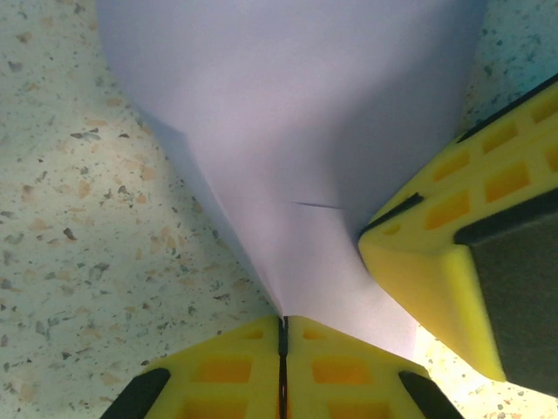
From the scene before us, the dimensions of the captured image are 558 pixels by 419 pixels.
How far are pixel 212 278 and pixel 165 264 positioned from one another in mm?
13

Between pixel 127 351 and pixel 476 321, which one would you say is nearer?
pixel 476 321

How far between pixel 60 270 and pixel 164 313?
29 mm

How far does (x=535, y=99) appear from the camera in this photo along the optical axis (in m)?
0.08

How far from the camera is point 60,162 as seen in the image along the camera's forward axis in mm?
86

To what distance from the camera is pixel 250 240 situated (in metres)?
0.10

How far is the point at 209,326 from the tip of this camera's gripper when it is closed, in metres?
0.02

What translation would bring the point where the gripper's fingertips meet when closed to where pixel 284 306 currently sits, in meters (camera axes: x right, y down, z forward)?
(0.000, -0.006, 0.005)

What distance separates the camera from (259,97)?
0.297ft

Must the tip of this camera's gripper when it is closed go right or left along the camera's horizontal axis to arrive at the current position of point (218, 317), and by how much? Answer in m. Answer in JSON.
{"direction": "left", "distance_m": 0.018}

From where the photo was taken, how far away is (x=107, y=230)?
89mm

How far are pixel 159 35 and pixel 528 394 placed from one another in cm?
16.0

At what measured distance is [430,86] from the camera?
98 mm

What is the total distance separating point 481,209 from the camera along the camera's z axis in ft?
0.20

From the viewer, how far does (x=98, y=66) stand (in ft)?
0.28

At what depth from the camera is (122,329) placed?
0.09 m

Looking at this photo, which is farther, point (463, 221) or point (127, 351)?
point (127, 351)

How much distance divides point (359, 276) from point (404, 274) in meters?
0.02

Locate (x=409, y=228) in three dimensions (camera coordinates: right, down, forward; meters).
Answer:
(0.029, 0.004, 0.076)

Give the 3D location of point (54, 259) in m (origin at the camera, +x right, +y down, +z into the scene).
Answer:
(-0.059, 0.013, 0.088)

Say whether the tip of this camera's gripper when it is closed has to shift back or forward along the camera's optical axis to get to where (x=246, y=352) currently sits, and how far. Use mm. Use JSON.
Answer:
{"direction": "back", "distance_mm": 23}

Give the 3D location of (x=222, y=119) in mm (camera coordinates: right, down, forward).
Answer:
(-15, -24, 90)

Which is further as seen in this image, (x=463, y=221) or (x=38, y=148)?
(x=38, y=148)

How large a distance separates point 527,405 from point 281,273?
0.325 feet

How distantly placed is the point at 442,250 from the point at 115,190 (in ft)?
0.26
